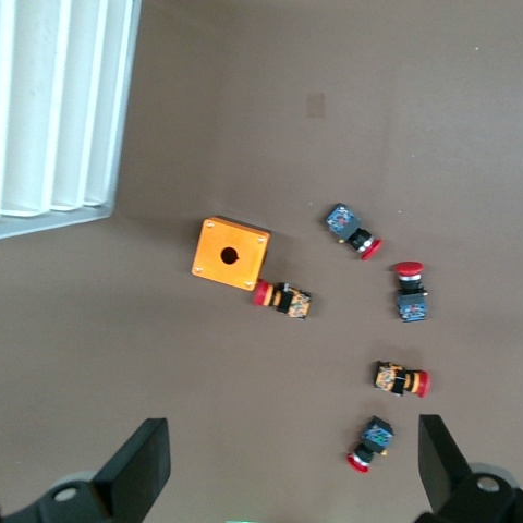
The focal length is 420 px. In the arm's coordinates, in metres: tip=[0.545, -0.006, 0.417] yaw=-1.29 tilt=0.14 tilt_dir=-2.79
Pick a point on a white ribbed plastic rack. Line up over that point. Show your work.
White ribbed plastic rack: pixel (47, 108)
Spot straight below the gripper: (311, 243)
Gap right in the image ≈ -0.239 m
Gap up in the image ≈ 0.157 m
Image right, in the arm's axes = (cos(yaw), sin(yaw)) = (cos(-1.29), sin(-1.29)) = (0.277, -0.961)
Image up, in the arm's axes = (-sin(yaw), cos(yaw)) = (0.961, 0.277)
Move = gap right · image right + gap up · image up = -0.239 · (0.277, -0.961) + 0.157 · (0.961, 0.277) = (0.085, 0.273) m
New position = tip + move = (0.545, -0.006) + (0.085, 0.273) = (0.630, 0.267) m
Length of the move = √(0.085² + 0.273²) = 0.286 m
Lined up before moving (within 0.02 m)? 0.286 ≥ 0.02, so no
